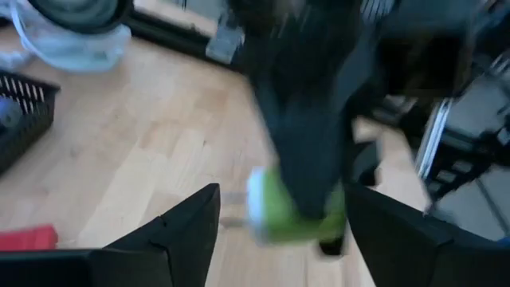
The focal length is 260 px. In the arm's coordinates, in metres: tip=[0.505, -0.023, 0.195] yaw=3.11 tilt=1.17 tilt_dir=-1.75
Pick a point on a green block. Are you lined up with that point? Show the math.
Green block: pixel (291, 211)
Spot straight below the gripper: (281, 191)
Gap right in the picture ≈ 0.004 m
Gap up in the picture ≈ -0.009 m
Picture right, in the arm's axes = (cos(yaw), sin(yaw)) = (cos(3.11), sin(3.11)) = (-1.000, 0.032)
Picture up, in the arm's axes = (-sin(yaw), cos(yaw)) = (-0.032, -1.000)
Move = gap right × picture right + gap up × picture up = 0.004 × (-1.000, 0.032) + (-0.009) × (-0.032, -1.000) = (-0.004, 0.009) m
Goal = tip + move = (0.505, -0.023) + (-0.004, 0.009) = (0.501, -0.014) m
Distance to move = √((-0.004)² + 0.009²) = 0.010 m
Lined up (within 0.02 m)? 0.010 < 0.02, so yes
